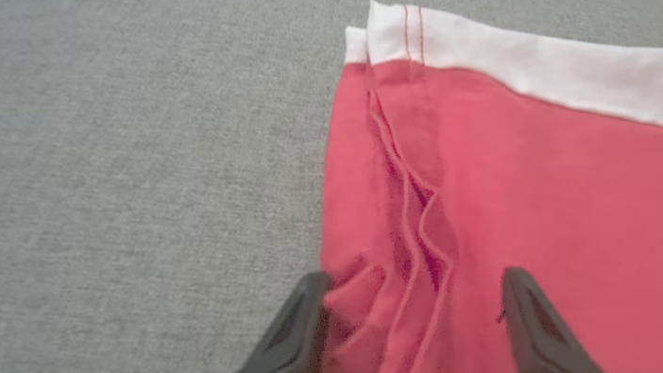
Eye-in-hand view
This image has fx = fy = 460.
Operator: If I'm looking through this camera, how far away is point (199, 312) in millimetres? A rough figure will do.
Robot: 119
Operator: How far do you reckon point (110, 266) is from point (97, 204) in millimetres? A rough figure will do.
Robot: 22
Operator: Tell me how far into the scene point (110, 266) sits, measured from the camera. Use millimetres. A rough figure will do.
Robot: 129
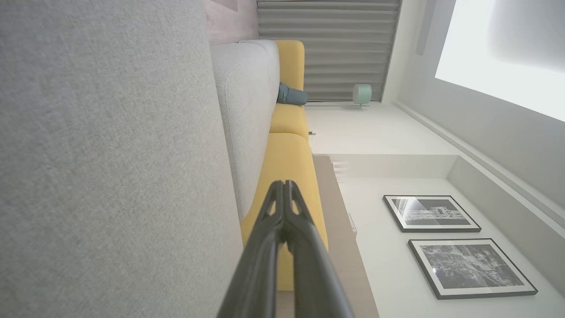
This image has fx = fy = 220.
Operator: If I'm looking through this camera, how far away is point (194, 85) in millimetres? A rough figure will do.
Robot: 281
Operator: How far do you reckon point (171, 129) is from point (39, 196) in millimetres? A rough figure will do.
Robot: 129
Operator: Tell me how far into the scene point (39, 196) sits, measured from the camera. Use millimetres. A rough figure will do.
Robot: 107
